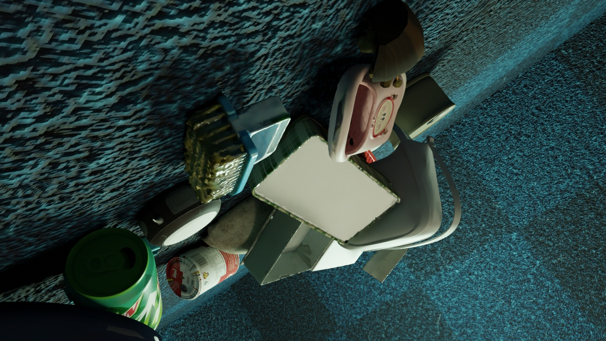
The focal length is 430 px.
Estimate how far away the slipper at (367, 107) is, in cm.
50.3
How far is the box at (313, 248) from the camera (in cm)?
85.8
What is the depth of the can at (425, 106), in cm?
76.9
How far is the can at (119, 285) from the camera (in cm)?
46.6
